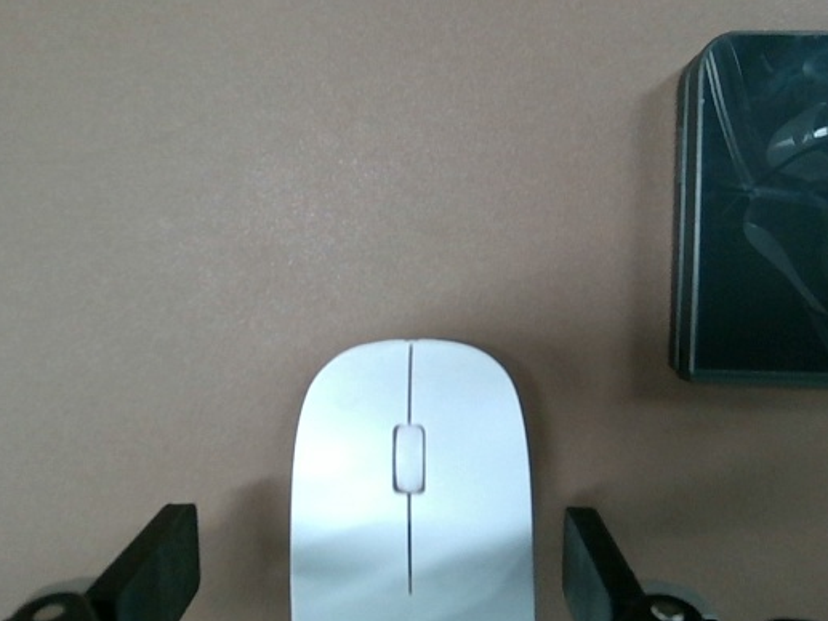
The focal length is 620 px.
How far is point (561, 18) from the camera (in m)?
0.158
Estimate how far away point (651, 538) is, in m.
0.160
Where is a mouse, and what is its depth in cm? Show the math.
Pixel: (410, 532)
Edges: (292, 501), (530, 501)
Apparent size = 530 - 292 = 238 px
True size: about 5.6 cm
Distance from the camera = focal length * true size / apparent size = 620 * 5.6 / 238 = 14.6 cm
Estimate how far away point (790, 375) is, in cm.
14.1
